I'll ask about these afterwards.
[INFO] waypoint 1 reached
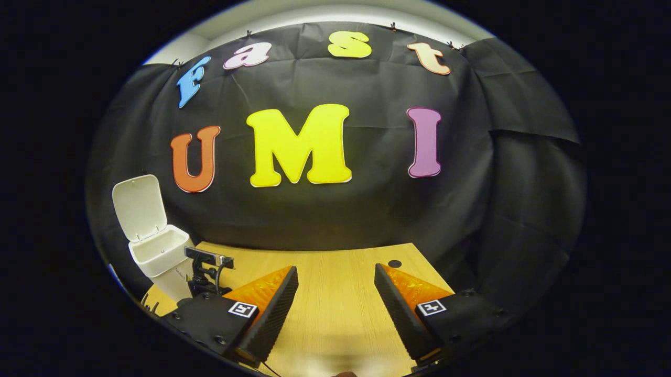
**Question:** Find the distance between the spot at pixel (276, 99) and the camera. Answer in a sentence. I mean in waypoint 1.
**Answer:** From the lens, the spot at pixel (276, 99) is about 0.477 m away.

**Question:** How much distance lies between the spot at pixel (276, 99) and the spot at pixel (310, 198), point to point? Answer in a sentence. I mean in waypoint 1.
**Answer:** Going straight from the spot at pixel (276, 99) to the spot at pixel (310, 198) covers 0.437 m.

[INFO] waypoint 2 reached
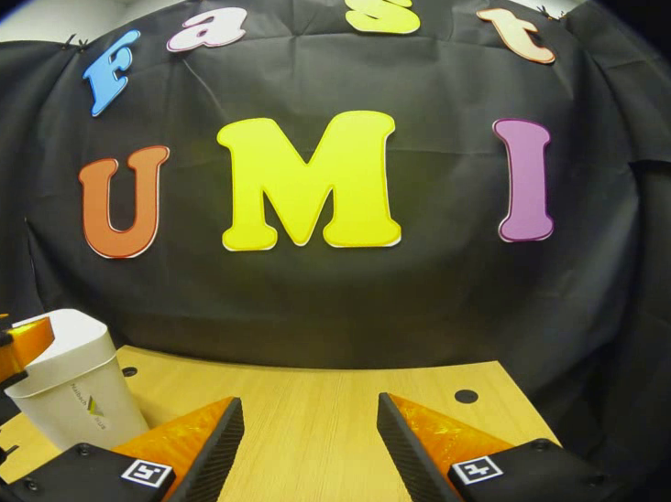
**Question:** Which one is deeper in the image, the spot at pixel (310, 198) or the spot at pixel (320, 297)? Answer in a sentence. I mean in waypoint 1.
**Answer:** From the camera's viewpoint, the farther of the spot at pixel (320, 297) and the spot at pixel (310, 198) is the spot at pixel (310, 198).

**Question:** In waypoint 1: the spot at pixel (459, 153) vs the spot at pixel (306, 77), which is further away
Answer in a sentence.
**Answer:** Of the pair the spot at pixel (459, 153) and the spot at pixel (306, 77), the one farther out is the spot at pixel (459, 153).

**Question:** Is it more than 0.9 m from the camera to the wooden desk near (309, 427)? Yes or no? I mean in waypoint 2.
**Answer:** no

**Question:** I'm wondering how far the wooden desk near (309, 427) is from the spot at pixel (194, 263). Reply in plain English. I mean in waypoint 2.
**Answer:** Straight-line distance, the spot at pixel (194, 263) to the wooden desk near (309, 427): 0.468 m.

